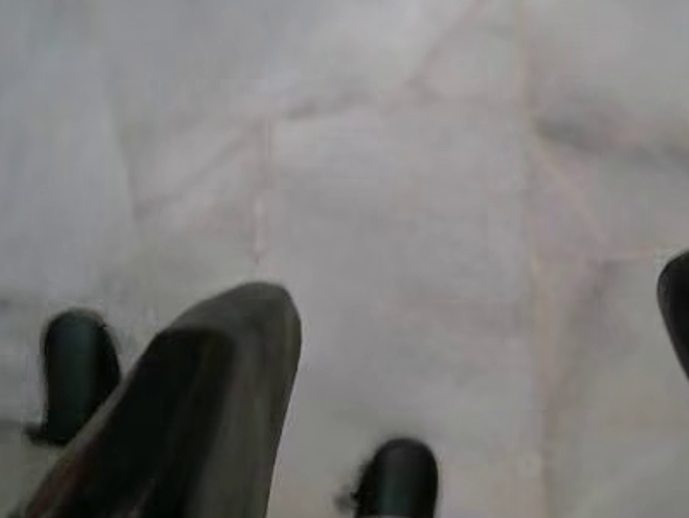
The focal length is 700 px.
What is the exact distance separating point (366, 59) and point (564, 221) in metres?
0.229

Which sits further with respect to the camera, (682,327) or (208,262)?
(208,262)

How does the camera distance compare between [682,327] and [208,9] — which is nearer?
[682,327]

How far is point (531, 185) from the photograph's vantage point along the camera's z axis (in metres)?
0.615

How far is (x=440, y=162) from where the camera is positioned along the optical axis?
622 millimetres

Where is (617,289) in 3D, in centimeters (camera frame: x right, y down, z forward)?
(24.4, 2.8, 60.9)

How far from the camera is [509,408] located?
0.622 metres

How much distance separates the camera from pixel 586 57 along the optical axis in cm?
60.6

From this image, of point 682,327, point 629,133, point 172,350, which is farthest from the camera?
point 629,133

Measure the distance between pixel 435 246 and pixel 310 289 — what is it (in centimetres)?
12.1

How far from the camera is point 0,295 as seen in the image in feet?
2.211

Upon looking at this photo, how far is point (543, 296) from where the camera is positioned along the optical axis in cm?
61.6

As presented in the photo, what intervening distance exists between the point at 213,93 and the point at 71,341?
0.837 ft

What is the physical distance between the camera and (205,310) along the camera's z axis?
0.267ft

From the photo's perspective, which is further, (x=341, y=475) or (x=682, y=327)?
(x=341, y=475)

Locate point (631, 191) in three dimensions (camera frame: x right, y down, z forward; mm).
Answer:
(255, -60, 606)

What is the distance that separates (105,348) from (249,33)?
1.026 feet

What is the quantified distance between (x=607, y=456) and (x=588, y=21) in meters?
0.389

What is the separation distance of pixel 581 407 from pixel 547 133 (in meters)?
0.247

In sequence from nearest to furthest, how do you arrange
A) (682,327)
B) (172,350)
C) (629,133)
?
(172,350)
(682,327)
(629,133)

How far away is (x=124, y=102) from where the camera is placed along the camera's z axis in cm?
65.5

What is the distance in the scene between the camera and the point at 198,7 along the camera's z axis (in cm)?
64.3

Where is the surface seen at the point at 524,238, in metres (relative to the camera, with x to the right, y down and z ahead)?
(0.162, -0.018, 0.616)
